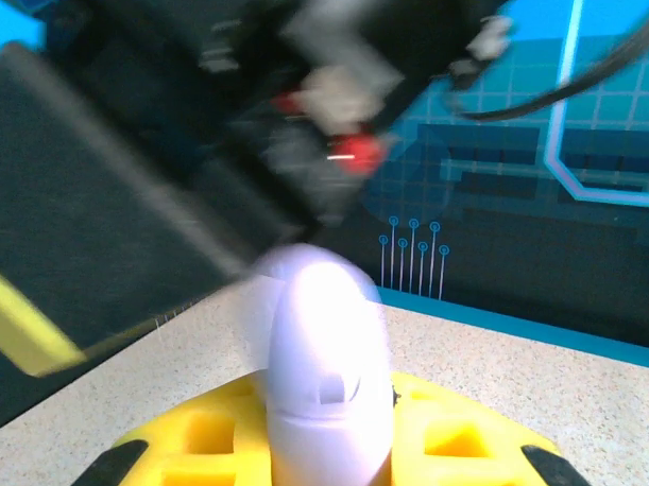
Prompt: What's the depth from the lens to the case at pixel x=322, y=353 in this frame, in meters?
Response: Close to 0.061m.

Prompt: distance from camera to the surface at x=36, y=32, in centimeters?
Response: Estimated at 47.2cm.

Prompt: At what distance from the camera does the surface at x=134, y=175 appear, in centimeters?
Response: Somewhere near 7.0cm.

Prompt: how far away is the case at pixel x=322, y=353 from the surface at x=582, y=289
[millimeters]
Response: I get 664mm.

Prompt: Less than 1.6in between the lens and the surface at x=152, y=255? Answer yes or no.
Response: No

